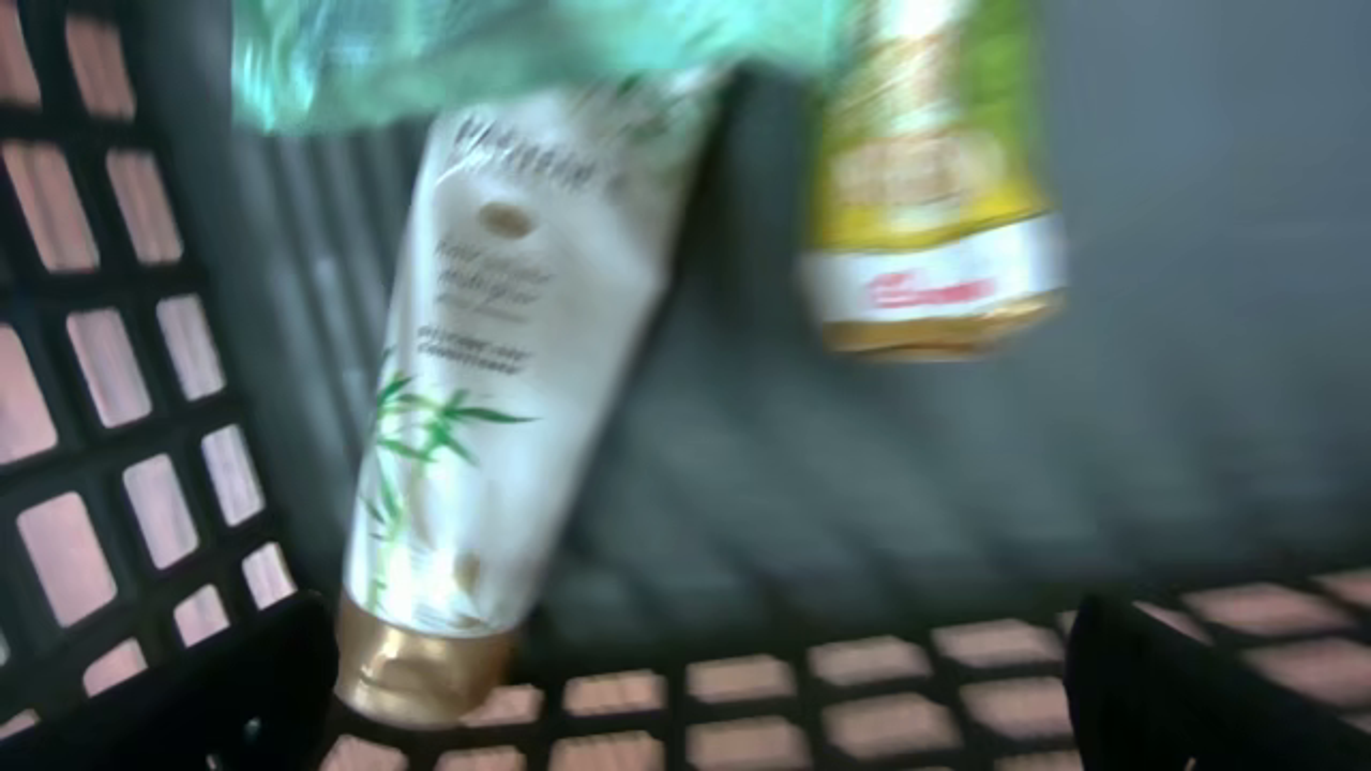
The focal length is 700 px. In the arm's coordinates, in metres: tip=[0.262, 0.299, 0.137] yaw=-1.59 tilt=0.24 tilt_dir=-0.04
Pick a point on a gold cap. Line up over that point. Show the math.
Gold cap: pixel (416, 677)
Spot straight below the gripper: (682, 419)
Error right in the image ~ -0.067 m
Error up in the image ~ -0.057 m
Image right, in the arm's axes = (cos(yaw), sin(yaw)) = (cos(-1.59), sin(-1.59)) = (-0.019, -1.000)
Image up, in the arm's axes = (-sin(yaw), cos(yaw)) = (1.000, -0.019)
Move = error right * image right + error up * image up = -0.067 * (-0.019, -1.000) + (-0.057) * (1.000, -0.019) = (-0.056, 0.068) m
New position = tip + move = (0.262, 0.299) + (-0.056, 0.068) = (0.206, 0.367) m
Distance to move = sqrt((-0.056)**2 + 0.068**2) = 0.088 m
Lined up already (within 0.02 m)? 0.088 >= 0.02, so no
